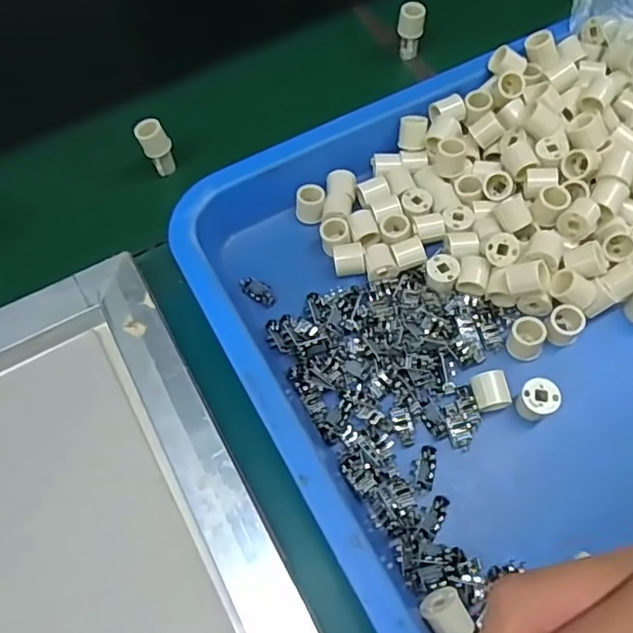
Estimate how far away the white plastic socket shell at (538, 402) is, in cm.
32.8
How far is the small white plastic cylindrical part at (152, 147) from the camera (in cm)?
42.5
